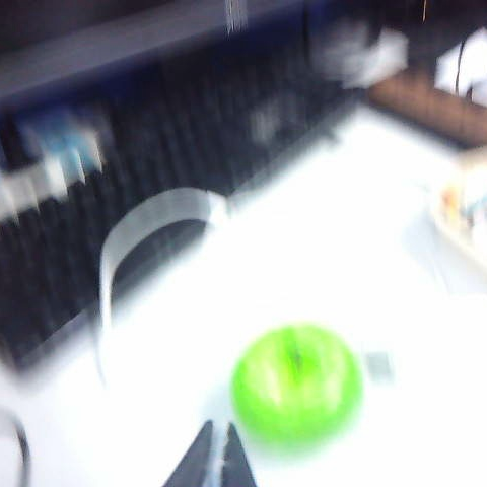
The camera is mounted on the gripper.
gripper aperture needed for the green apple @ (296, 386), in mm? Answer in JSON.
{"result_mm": 71}

